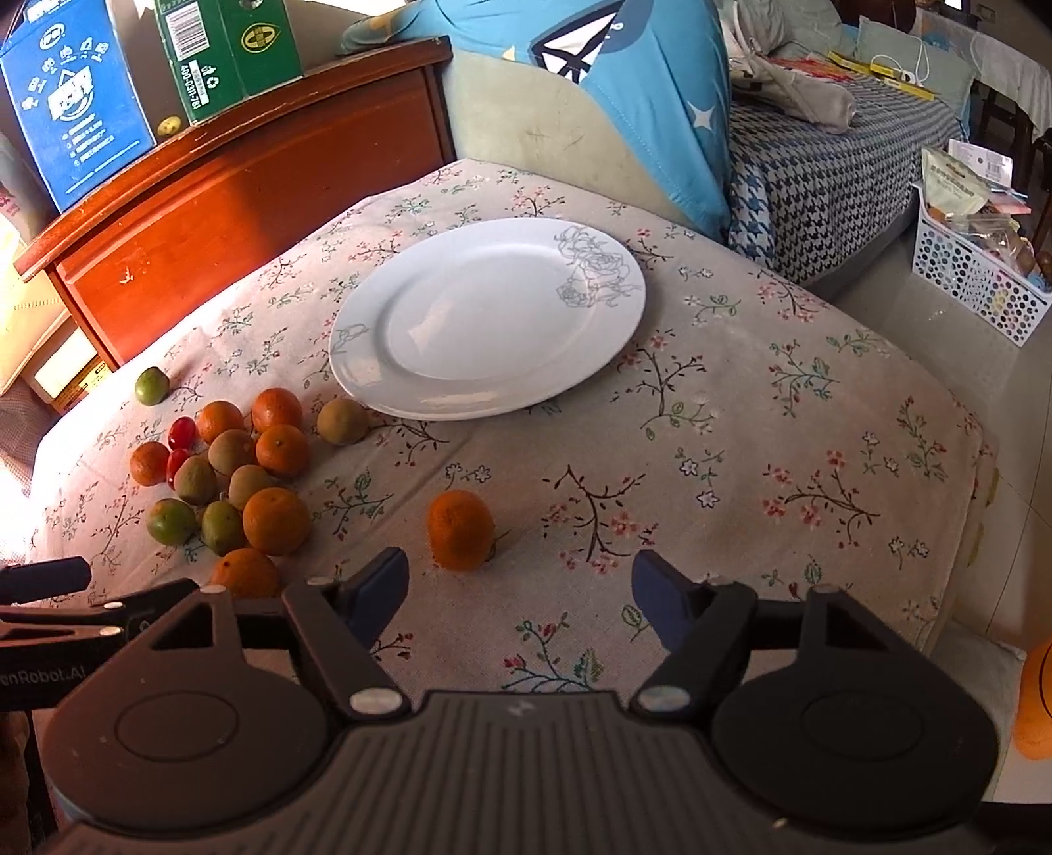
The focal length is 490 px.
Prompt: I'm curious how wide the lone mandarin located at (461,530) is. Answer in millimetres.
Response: 28 millimetres

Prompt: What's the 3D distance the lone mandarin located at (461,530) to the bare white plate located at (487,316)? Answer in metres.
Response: 0.162 metres

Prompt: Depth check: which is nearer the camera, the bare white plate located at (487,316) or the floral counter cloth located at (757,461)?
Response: The floral counter cloth

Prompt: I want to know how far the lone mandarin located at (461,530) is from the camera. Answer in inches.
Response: 7.3 inches

